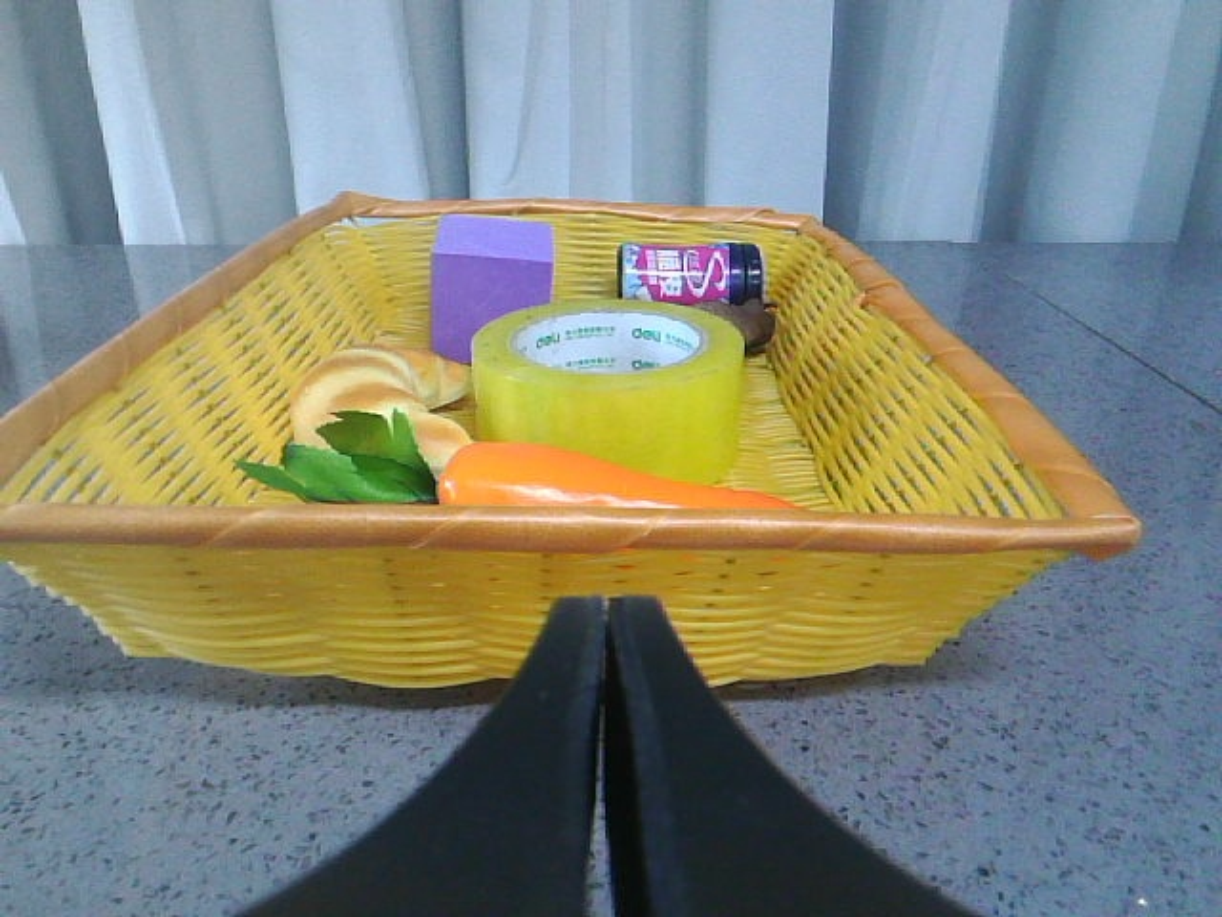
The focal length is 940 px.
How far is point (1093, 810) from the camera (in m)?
0.240
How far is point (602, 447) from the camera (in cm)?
33.5
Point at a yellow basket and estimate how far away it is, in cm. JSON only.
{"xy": [898, 365], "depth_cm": 36.3}
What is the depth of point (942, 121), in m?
0.714
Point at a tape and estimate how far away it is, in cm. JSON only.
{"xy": [608, 388], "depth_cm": 33.1}
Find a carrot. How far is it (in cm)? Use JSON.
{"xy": [611, 484], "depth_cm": 30.3}
